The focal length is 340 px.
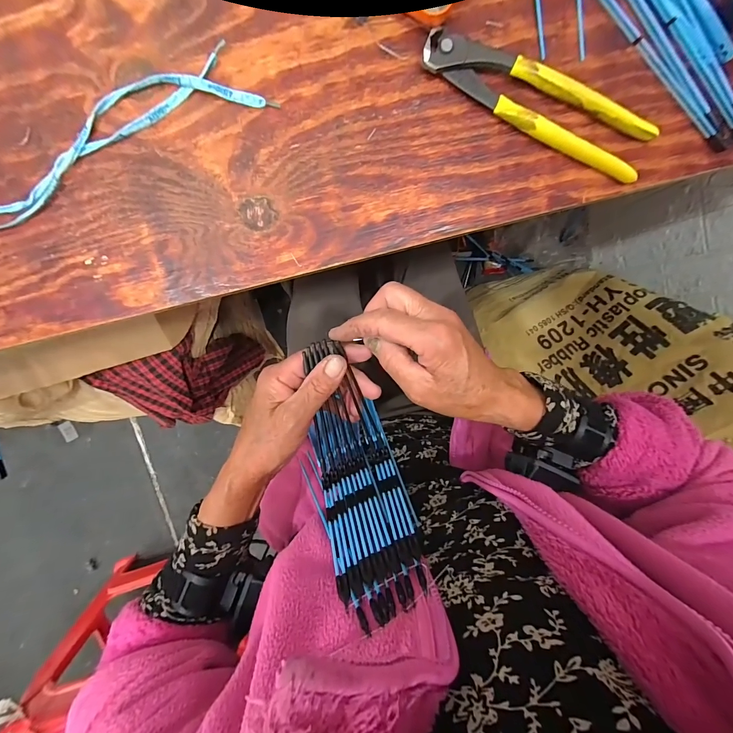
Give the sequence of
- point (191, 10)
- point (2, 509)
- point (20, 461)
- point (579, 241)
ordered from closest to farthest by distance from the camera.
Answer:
point (191, 10) → point (579, 241) → point (20, 461) → point (2, 509)

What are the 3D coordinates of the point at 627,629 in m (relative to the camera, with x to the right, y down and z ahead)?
(0.121, 0.122, 0.159)

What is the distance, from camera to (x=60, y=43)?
27.9 cm

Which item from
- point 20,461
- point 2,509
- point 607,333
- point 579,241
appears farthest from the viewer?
point 2,509

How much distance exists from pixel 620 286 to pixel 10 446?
1.771 metres

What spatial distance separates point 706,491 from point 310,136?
42.1cm

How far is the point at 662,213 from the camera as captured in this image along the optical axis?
2.483ft

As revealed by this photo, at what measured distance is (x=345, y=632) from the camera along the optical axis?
19.9cm

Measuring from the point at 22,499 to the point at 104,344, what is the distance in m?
1.221

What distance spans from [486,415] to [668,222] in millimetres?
822

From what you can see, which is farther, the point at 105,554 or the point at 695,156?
the point at 105,554

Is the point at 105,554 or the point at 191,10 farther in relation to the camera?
the point at 105,554

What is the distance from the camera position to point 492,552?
228 millimetres

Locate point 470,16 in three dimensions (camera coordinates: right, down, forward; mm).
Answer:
(85, -287, 281)

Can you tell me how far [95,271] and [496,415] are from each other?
362 millimetres

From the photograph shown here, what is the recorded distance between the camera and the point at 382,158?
29.4cm

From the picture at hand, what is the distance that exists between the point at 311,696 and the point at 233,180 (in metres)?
0.334

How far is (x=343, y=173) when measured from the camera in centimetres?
29.5

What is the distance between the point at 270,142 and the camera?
290 millimetres

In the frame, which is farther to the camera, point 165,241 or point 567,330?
point 567,330

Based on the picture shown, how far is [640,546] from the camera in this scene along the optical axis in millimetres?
226

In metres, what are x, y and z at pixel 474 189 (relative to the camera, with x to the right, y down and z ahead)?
(0.095, -0.155, 0.300)

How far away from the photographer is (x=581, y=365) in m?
0.745
